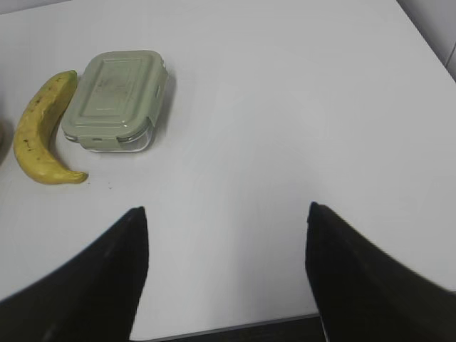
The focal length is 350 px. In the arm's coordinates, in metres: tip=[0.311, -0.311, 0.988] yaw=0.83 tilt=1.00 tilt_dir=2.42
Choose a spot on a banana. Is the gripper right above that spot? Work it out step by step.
Banana: at (46, 107)
Spot straight below the gripper: (234, 326)
Error right in the picture ≈ -0.235 m
Error up in the picture ≈ 0.265 m
Picture right, in the arm's axes = (cos(yaw), sin(yaw)) = (cos(0.83), sin(0.83)) = (0.675, 0.738)
Picture up, in the arm's axes = (-sin(yaw), cos(yaw)) = (-0.738, 0.675)
Move = error right × picture right + error up × picture up = -0.235 × (0.675, 0.738) + 0.265 × (-0.738, 0.675) = (-0.354, 0.005) m
New position = tip + move = (0.311, -0.311) + (-0.354, 0.005) = (-0.043, -0.306) m
Distance to move = √((-0.354)² + 0.005²) = 0.354 m
Lined up (within 0.02 m)? 0.354 ≥ 0.02, so no
